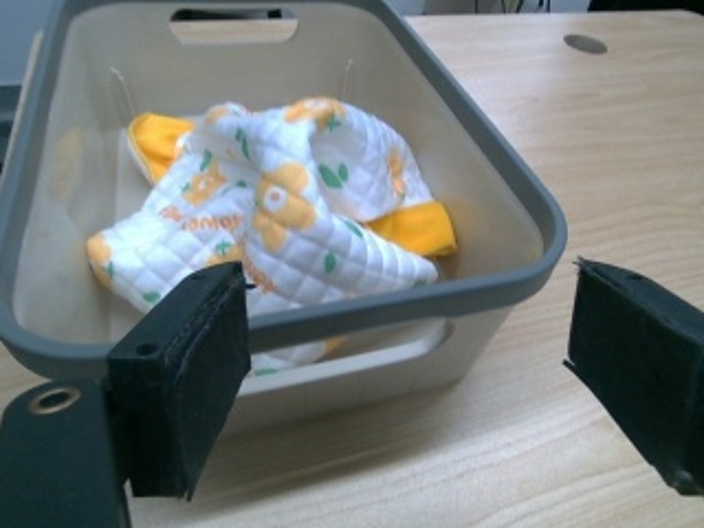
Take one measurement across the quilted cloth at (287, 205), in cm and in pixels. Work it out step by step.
Real size ≈ 15.7 cm
Edges: (133, 214), (432, 198)
Apparent size = √((432 - 133)² + (214 - 198)²) = 299 px
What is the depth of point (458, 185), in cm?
24.4
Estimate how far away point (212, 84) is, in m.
0.34
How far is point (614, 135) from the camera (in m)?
0.40
